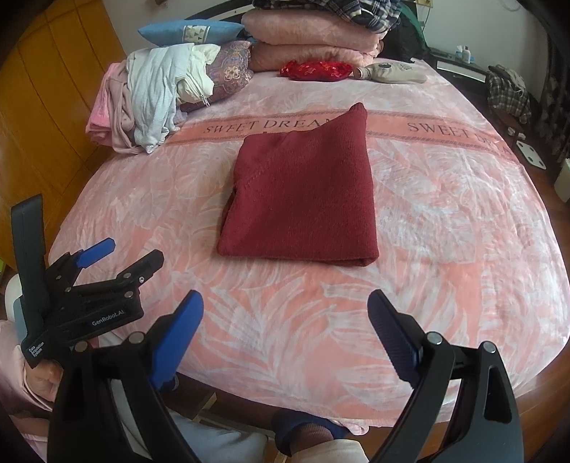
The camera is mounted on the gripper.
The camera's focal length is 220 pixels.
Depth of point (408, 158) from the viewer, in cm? 38.3 centimeters
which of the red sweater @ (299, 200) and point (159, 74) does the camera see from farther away Point (159, 74)
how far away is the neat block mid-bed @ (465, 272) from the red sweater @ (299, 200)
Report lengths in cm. 27.8 centimeters
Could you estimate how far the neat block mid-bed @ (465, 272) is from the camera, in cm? 24.4 centimeters
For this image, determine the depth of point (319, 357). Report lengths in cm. 23.6 centimeters
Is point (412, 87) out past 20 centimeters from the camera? Yep
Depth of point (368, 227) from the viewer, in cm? 27.5 centimeters
